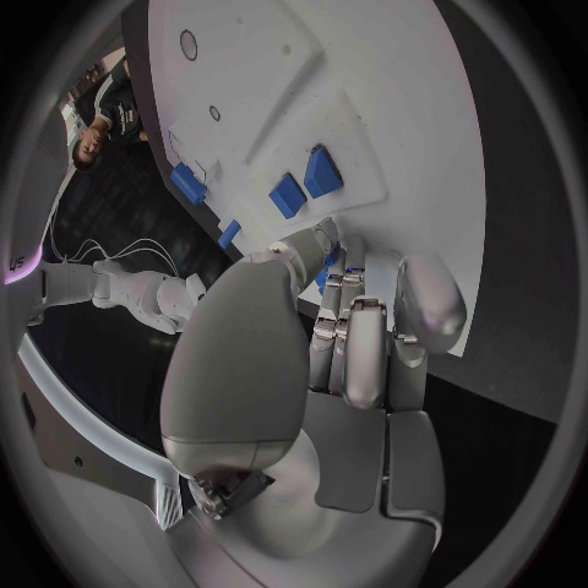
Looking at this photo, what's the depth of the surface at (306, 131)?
approximately 7.4 centimeters
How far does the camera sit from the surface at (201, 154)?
approximately 14.7 centimeters
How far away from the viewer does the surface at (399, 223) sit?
approximately 9.0 centimeters
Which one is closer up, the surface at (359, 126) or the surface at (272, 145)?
the surface at (359, 126)
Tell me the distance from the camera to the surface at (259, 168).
approximately 13.5 centimeters
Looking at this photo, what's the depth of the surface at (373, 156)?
approximately 6.9 centimeters
